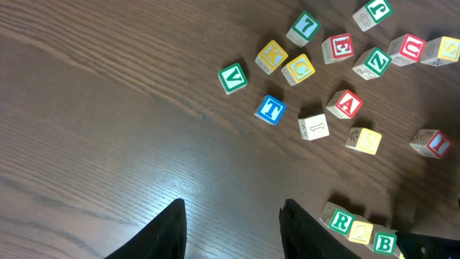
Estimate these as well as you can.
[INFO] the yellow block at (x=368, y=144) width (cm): 2.8
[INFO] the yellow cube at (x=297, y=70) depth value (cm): 30.8
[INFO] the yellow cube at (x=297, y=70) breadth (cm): 3.6
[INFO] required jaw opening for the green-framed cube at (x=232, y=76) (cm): 3.3
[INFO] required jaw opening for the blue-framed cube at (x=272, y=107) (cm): 3.2
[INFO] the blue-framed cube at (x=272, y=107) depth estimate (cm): 30.8
